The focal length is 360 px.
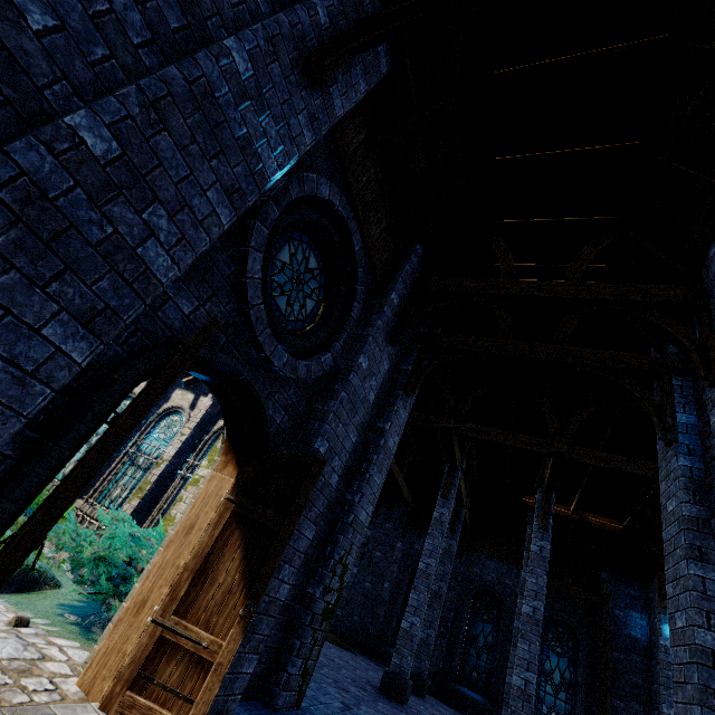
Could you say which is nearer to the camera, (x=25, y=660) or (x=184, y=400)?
(x=25, y=660)

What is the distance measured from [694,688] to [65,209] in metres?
7.26

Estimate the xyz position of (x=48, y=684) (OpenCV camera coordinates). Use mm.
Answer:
(-2577, 2726, 2982)

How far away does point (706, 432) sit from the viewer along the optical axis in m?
5.22

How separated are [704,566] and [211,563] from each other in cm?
590

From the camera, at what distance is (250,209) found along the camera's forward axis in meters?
3.68

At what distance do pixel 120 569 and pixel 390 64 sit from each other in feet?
26.6

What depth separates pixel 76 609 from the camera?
534cm

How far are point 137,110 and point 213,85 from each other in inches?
28.6

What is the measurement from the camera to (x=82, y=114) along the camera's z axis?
6.64 ft

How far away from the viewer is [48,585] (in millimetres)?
6051

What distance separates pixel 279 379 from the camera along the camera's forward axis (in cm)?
445

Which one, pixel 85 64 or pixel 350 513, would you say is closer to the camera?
pixel 85 64

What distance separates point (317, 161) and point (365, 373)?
306 cm

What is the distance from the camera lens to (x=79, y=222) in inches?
81.1

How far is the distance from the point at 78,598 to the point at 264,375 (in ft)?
17.7

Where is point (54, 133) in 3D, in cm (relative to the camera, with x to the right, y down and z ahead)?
(-163, -120, 192)

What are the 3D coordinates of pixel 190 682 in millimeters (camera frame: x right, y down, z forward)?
(-1467, 2851, 3141)

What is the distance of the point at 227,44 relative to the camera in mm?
2773

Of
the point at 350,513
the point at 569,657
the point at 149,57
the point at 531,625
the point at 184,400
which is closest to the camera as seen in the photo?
the point at 149,57

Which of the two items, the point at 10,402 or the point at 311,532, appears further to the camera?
the point at 311,532

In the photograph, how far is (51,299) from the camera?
1994 mm

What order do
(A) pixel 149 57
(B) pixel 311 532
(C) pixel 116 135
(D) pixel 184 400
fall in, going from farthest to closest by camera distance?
(D) pixel 184 400
(B) pixel 311 532
(A) pixel 149 57
(C) pixel 116 135
